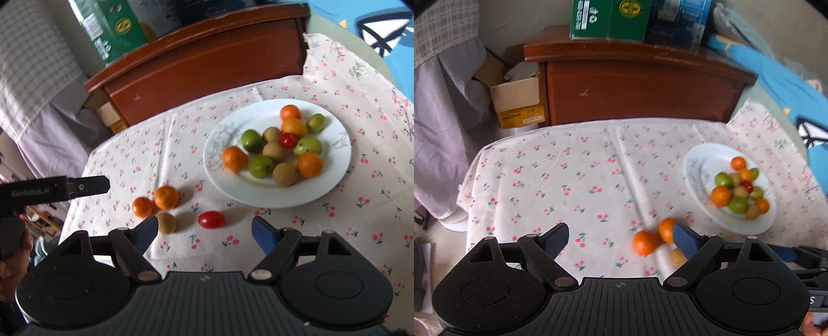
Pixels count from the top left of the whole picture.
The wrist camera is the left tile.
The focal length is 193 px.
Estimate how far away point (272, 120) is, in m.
0.284
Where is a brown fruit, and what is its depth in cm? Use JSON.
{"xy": [168, 222], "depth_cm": 21.7}
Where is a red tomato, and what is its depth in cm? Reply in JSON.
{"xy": [211, 219], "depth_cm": 20.3}
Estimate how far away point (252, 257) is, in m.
0.172
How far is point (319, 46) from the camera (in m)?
0.243
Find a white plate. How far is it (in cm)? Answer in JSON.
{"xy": [334, 178], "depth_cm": 17.5}
